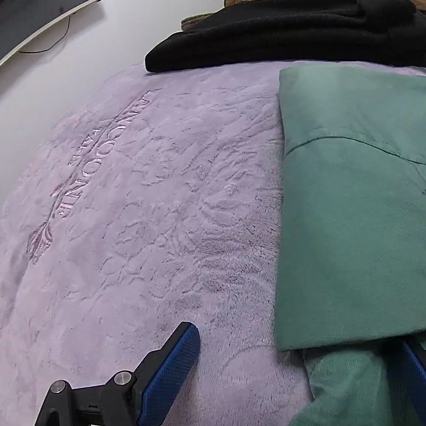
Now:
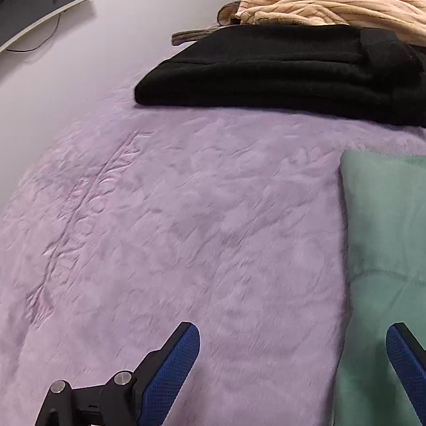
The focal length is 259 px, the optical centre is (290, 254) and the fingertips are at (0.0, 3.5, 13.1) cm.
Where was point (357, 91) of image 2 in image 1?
[354, 34]
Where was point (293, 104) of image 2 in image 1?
[295, 52]
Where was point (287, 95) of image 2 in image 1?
[288, 44]
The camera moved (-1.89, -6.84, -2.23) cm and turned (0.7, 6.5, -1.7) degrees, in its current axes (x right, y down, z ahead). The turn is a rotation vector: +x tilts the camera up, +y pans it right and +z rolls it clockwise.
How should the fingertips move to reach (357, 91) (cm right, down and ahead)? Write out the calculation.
Match in image 1: (354, 34)
Lens distortion: too large to triangulate
Estimated depth ≈ 24.9 cm
Right of the camera ≈ 7.7 cm
Down from the camera ≈ -18.7 cm
From the fingertips = (right, down, depth) - fingertips = (7.7, -18.7, 24.9) - (0.0, 3.5, 13.1) = (7.7, -22.2, 11.8) cm
Between the fingers? no
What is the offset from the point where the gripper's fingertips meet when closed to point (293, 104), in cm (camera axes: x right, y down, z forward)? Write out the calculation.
Match in image 1: (295, 52)
Lens distortion: too large to triangulate
Estimated depth ≈ 27.6 cm
Right of the camera ≈ 0.4 cm
Down from the camera ≈ -18.1 cm
From the fingertips = (right, down, depth) - fingertips = (0.4, -18.1, 27.6) - (0.0, 3.5, 13.1) = (0.4, -21.6, 14.5) cm
Between the fingers? no
